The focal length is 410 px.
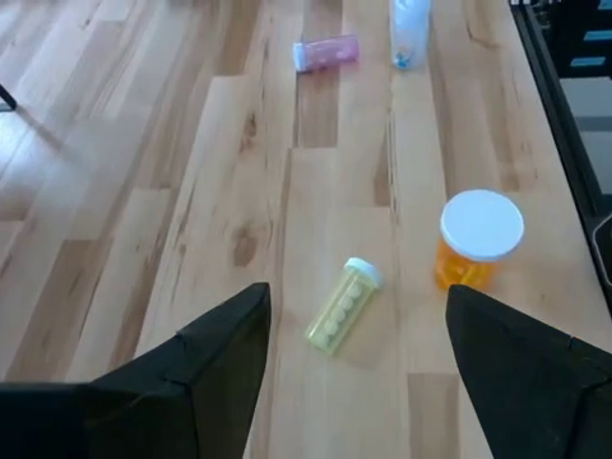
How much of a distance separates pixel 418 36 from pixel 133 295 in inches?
13.02

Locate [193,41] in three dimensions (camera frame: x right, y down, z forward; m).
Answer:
(-0.125, -0.210, 0.467)

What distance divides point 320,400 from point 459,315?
181 millimetres

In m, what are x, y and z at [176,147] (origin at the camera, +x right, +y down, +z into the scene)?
(-0.117, -0.075, 0.383)

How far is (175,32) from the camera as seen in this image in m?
0.482

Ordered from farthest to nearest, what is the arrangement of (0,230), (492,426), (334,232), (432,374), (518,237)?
(0,230)
(334,232)
(432,374)
(518,237)
(492,426)

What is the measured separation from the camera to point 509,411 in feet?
0.249

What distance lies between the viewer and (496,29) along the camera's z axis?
41.7 cm

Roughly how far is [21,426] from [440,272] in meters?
0.260

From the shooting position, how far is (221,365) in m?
0.069

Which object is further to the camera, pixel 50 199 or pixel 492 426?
pixel 50 199

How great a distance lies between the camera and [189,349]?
0.069 m

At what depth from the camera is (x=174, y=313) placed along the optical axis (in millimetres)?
297

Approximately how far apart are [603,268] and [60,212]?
417mm

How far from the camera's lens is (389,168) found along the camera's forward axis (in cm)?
34.0

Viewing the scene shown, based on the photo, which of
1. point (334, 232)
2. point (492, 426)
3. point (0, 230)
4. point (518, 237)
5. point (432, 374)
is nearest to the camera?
point (492, 426)

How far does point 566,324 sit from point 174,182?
0.317m

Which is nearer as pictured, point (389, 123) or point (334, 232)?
point (334, 232)

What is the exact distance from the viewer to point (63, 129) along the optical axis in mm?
416

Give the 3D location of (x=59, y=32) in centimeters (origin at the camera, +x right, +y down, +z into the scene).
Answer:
(-29.5, -23.6, 51.0)

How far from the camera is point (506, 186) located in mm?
315

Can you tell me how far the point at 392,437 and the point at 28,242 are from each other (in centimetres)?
31.7
